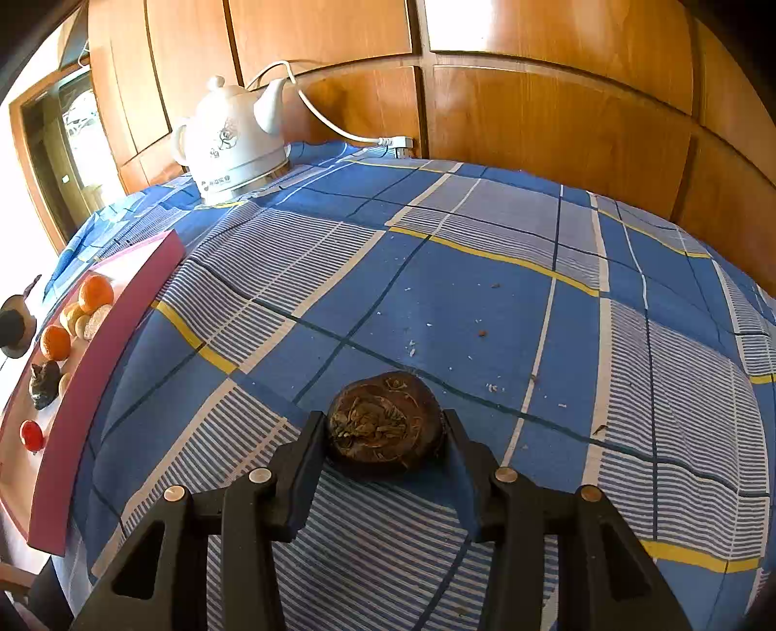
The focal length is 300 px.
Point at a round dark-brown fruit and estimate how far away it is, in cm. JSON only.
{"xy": [383, 419], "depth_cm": 9.9}
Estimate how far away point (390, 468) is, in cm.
9.2
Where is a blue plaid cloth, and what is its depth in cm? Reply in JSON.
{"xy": [591, 342], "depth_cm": 13.7}
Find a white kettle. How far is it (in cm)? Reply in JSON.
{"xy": [233, 150], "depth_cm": 29.6}
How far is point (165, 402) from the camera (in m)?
0.13
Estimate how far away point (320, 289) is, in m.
0.18
